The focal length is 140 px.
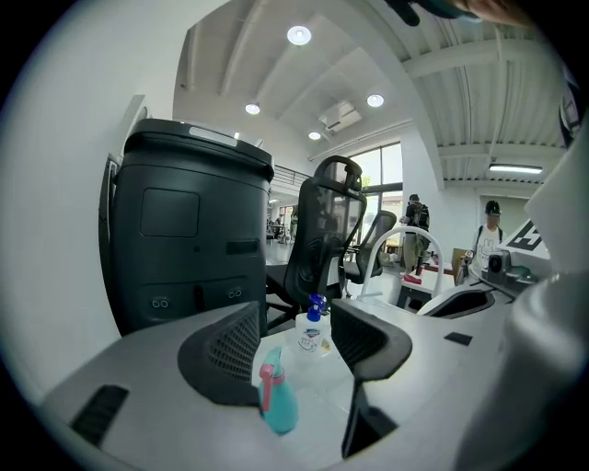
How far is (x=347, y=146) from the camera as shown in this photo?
5277mm

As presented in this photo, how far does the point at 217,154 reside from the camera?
0.327 meters

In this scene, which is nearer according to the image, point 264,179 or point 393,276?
point 264,179

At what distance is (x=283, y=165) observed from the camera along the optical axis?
5.746 metres

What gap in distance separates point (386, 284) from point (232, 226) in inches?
114.14

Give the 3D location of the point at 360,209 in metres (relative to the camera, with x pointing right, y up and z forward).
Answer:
(0.390, 0.149, 0.773)

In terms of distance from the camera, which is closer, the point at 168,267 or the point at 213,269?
the point at 168,267

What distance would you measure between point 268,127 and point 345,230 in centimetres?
622.3

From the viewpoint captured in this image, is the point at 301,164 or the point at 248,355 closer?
the point at 248,355

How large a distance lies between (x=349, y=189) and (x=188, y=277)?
0.719 m

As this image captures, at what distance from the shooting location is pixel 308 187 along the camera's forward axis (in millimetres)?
554

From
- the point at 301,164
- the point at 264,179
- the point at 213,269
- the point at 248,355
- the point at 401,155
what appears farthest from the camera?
the point at 301,164

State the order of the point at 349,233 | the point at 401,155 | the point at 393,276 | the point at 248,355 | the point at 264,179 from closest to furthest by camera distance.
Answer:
1. the point at 248,355
2. the point at 264,179
3. the point at 349,233
4. the point at 393,276
5. the point at 401,155

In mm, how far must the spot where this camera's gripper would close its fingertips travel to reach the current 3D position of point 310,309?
199

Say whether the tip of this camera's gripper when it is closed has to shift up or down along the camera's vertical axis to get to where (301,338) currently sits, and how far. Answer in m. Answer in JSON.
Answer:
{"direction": "down", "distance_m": 0.181}

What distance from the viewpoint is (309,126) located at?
5358 mm

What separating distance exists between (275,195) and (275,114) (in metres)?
3.495

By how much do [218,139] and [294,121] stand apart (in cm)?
669.7

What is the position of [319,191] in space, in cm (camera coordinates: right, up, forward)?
(11.0, 18.7, 58.8)

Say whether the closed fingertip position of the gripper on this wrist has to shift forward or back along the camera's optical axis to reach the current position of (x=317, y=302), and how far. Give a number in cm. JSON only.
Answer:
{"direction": "forward", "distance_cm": 15.7}

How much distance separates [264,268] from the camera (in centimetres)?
54.4

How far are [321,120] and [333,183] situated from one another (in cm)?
620.3

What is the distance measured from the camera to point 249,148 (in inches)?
13.88

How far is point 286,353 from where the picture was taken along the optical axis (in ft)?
0.882

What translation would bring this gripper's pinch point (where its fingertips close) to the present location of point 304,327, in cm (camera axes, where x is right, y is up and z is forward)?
(1.3, -14.8, 15.7)

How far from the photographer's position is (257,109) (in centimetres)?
396.0

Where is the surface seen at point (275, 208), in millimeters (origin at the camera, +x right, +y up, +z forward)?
(-841, 1154, 6052)
